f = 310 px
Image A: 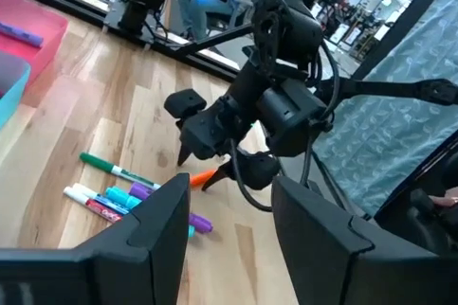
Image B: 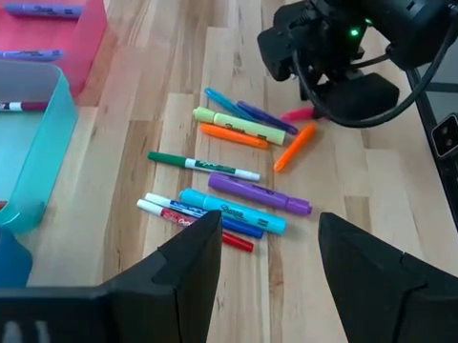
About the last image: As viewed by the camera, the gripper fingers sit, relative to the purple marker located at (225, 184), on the right.
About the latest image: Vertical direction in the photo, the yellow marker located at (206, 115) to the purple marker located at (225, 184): down.
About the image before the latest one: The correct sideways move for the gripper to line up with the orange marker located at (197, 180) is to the left.
